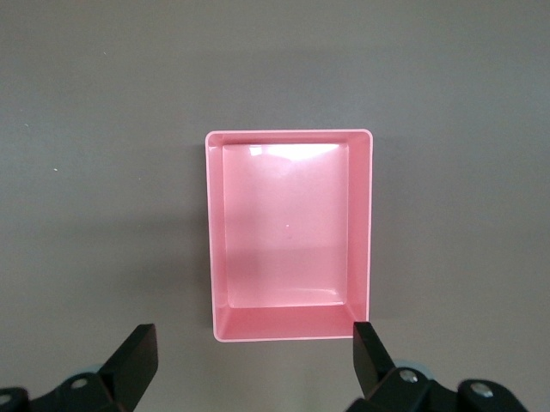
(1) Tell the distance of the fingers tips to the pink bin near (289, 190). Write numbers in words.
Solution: Seventeen inches.
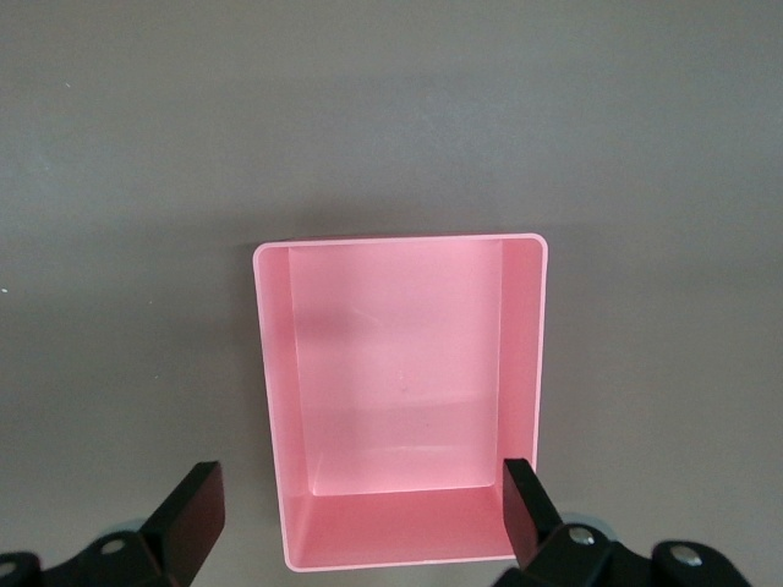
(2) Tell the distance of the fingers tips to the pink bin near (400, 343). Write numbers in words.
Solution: Fourteen inches.
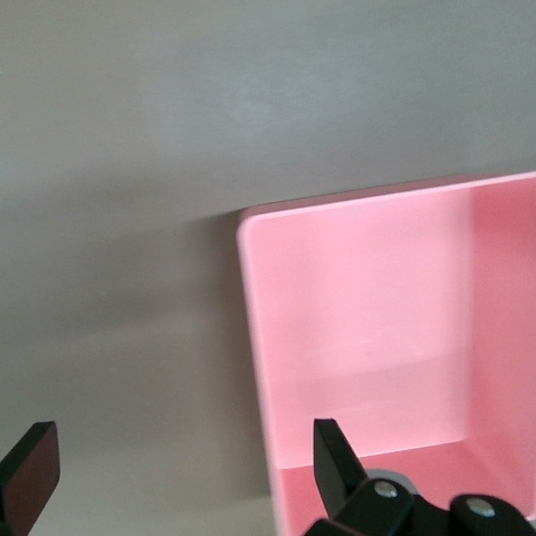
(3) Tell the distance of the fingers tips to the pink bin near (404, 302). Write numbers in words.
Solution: Thirteen inches.
